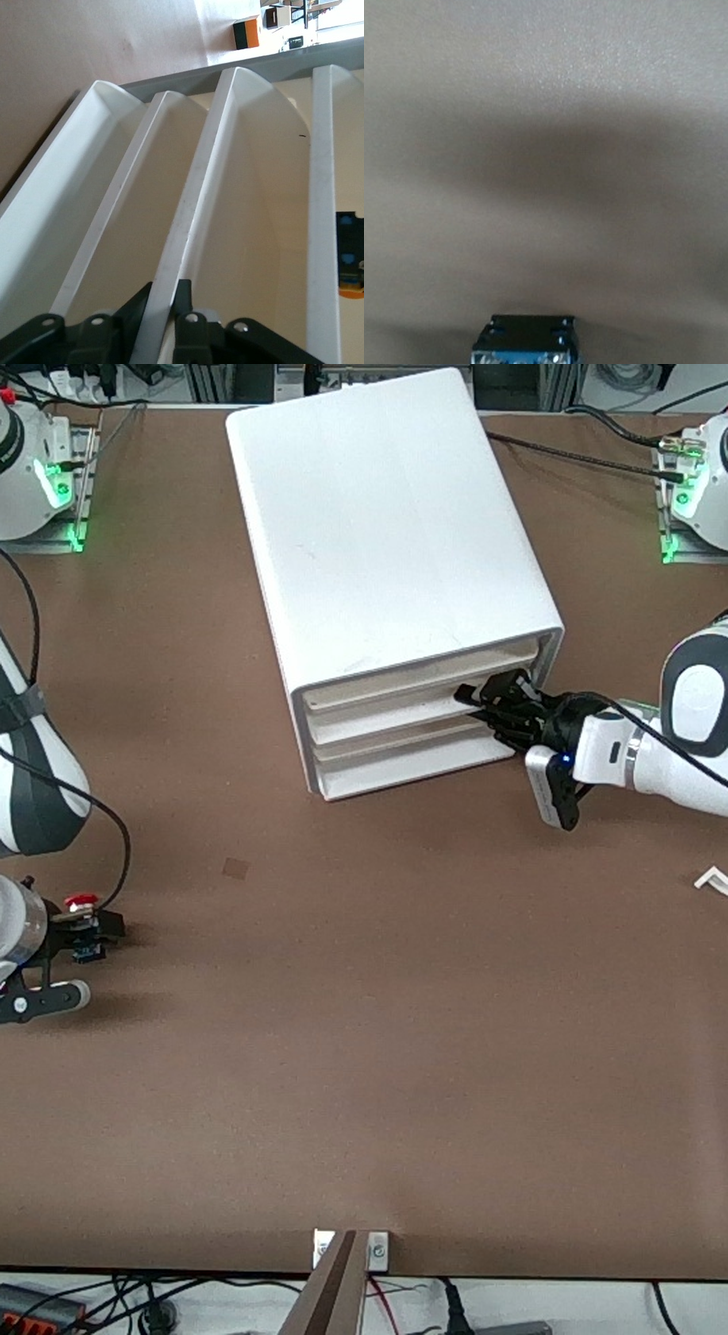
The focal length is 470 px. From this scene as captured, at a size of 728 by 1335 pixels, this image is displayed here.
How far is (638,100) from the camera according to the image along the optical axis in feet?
0.520

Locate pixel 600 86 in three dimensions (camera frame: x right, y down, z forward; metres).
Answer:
(0.019, -0.032, 0.159)

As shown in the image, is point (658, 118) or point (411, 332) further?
point (411, 332)

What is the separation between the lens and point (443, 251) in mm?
176

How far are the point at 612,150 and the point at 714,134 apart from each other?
0.035 meters

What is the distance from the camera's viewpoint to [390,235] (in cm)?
17.7

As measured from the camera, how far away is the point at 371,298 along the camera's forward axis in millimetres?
182

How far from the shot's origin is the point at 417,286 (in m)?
0.179

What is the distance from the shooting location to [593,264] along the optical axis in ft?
0.554

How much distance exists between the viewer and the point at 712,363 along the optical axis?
168mm

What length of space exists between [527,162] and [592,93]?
3.3 centimetres

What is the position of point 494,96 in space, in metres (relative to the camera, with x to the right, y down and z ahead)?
(-0.017, -0.029, 0.165)

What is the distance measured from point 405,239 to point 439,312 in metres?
0.031

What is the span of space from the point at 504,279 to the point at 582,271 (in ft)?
0.097

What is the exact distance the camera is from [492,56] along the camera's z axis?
6.41 inches

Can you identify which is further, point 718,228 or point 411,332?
point 411,332

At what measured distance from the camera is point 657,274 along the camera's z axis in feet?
0.545

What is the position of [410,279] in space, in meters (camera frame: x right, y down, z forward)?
(-0.052, 0.037, 0.179)

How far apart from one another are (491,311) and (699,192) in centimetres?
8.9

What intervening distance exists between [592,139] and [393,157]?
0.072 meters
